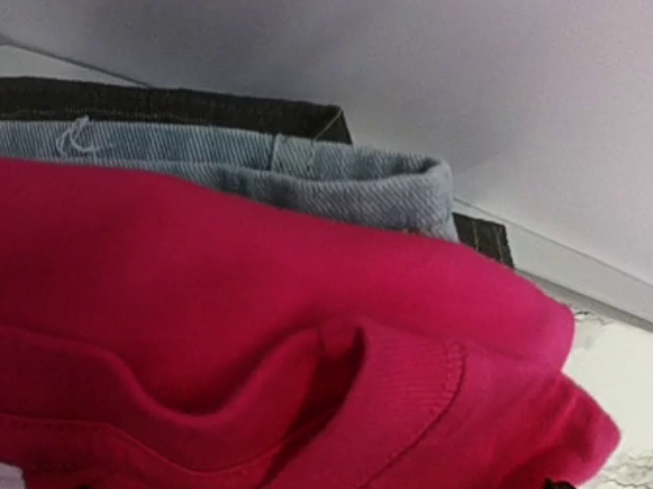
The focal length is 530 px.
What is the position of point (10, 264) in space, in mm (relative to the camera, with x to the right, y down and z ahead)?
(-54, 3, 80)

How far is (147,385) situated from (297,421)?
2.6 centimetres

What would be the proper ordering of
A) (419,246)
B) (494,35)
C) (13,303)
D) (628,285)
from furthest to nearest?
(628,285) → (494,35) → (419,246) → (13,303)

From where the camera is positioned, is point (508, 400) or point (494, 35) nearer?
point (508, 400)

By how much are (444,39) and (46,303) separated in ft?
0.416

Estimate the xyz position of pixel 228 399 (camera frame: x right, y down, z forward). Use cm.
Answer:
(-1.6, 2.5, 8.3)

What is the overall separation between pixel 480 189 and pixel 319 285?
0.462 feet

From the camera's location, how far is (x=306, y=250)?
0.309ft

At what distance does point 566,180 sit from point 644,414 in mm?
128

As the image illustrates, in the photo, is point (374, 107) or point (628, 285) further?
point (628, 285)

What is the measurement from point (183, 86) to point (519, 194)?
0.470ft

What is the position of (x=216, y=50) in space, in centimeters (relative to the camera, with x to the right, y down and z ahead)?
(-3.8, -6.7, 17.2)

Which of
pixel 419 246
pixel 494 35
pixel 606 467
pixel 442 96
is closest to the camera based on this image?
pixel 419 246

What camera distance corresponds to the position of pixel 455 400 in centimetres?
8.9

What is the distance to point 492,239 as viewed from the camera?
20.0 cm

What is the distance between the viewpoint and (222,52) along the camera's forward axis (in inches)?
6.80

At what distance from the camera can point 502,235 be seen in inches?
8.01

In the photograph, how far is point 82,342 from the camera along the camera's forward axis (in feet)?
0.258

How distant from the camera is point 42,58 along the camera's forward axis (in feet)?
0.618

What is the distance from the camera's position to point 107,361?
0.255 ft

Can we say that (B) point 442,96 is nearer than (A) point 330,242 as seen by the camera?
No

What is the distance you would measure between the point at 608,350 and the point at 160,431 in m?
0.215

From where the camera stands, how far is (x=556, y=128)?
0.167m
